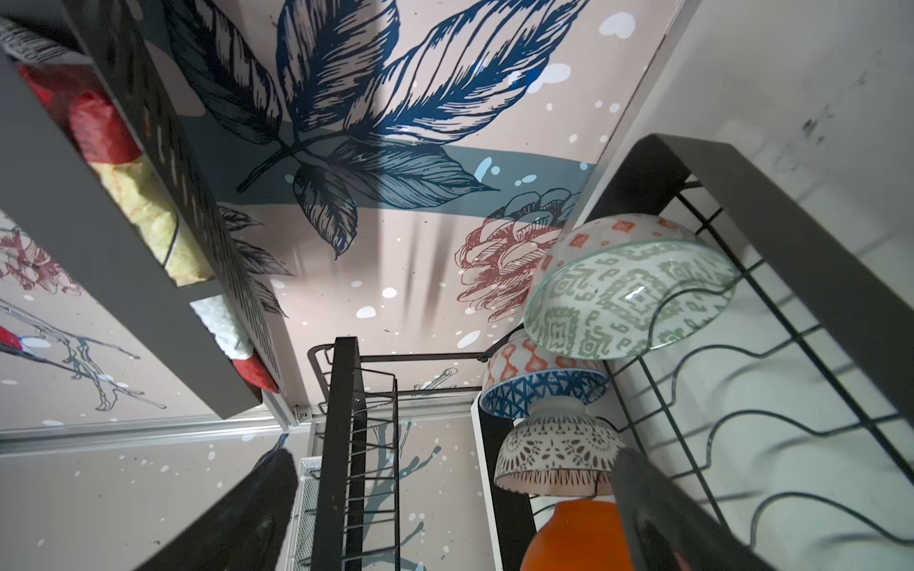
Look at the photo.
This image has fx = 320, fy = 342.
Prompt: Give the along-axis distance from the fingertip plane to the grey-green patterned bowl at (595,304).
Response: I'd say 15.6 cm.

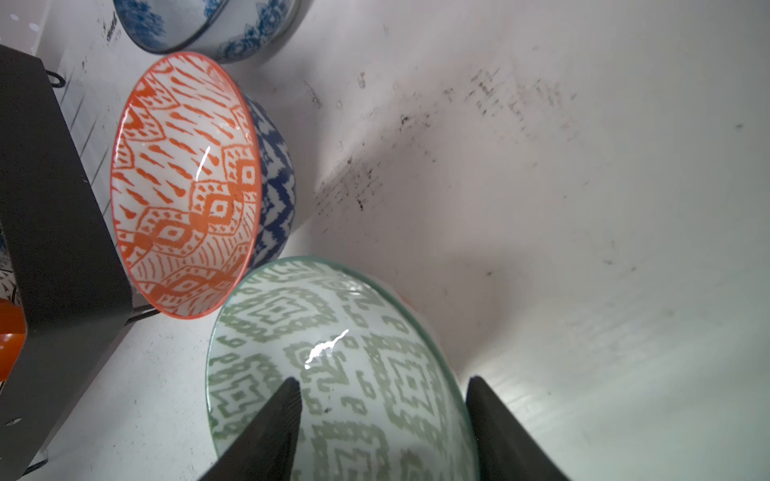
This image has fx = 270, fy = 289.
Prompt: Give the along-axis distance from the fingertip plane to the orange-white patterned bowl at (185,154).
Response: I'd say 10.9 cm.

